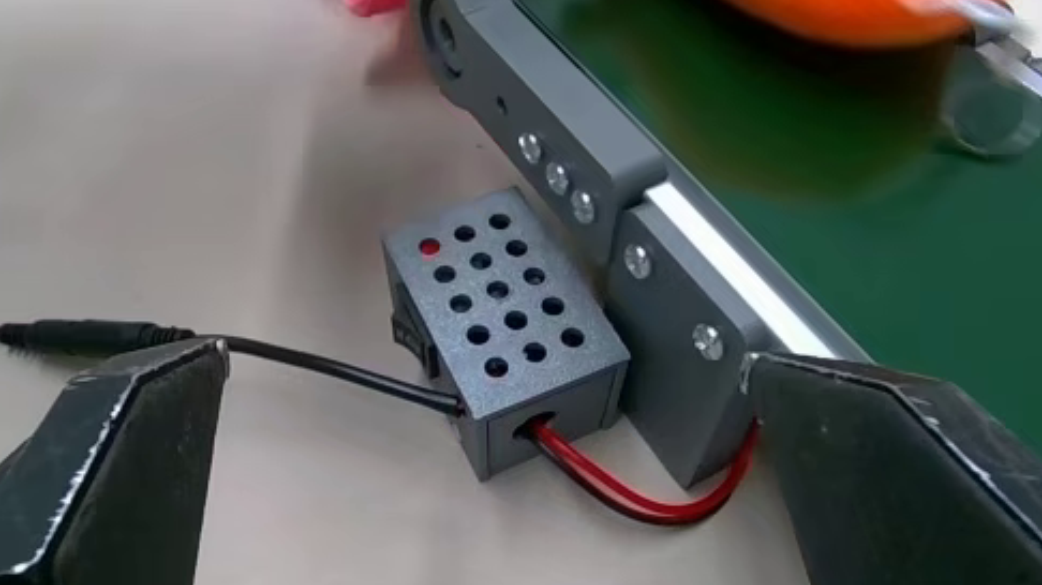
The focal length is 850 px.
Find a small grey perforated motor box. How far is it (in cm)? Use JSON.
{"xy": [509, 328], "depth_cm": 19.5}
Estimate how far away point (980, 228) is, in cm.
16.3
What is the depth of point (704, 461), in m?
0.192
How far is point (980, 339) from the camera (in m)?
0.148
